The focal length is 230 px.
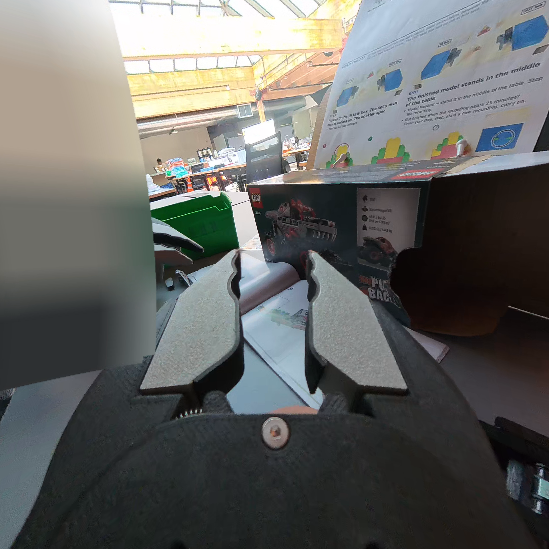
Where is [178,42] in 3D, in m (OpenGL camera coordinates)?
(-1.762, 4.257, -4.231)

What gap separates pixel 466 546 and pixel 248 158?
211.2cm

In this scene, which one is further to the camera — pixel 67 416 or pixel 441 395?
pixel 67 416

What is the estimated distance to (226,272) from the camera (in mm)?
111

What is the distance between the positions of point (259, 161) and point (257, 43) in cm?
503.0

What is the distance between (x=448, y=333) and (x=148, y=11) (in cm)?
759.2

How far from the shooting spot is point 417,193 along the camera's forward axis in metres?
0.17

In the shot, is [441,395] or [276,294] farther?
[276,294]

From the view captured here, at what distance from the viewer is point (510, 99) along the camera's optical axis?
0.23m

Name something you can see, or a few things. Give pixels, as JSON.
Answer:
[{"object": "small coiled spring", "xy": [190, 412]}]

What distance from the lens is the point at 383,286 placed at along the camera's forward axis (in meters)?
0.23

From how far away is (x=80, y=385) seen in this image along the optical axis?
256 millimetres

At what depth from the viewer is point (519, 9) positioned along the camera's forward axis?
23.1cm

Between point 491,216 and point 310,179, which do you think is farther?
point 310,179

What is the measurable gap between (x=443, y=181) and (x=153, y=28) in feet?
20.09

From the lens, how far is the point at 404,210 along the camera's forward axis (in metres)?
0.18

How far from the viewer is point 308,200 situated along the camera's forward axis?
263 mm

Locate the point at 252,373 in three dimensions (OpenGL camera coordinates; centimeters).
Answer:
(-2.2, -9.6, -22.2)
